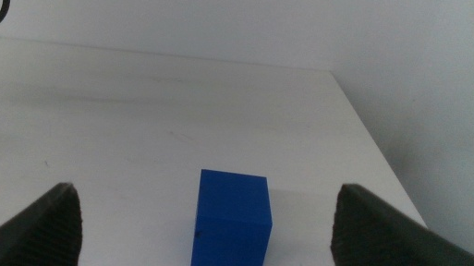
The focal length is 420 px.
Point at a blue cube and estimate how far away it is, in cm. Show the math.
Location: (234, 216)
Edges: (195, 217), (272, 225)
Span in pixels = sqrt((272 - 195)^2 + (225 - 217)^2) = 77 px
Real span ≈ 4.8 cm
Distance from the camera = focal length * real span / span in pixels = 420 * 4.8 / 77 = 26.2 cm
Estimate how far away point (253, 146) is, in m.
0.435
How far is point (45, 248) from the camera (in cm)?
9.3
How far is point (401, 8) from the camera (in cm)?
60.4
